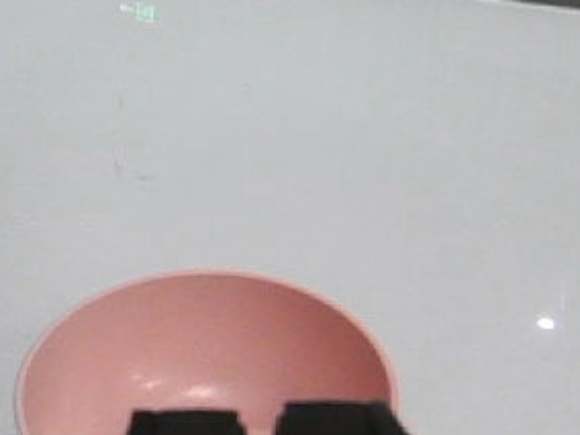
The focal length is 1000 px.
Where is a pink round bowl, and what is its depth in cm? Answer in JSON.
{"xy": [231, 342], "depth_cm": 41.6}
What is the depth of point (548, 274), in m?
0.524
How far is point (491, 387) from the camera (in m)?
0.448
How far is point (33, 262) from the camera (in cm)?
51.8
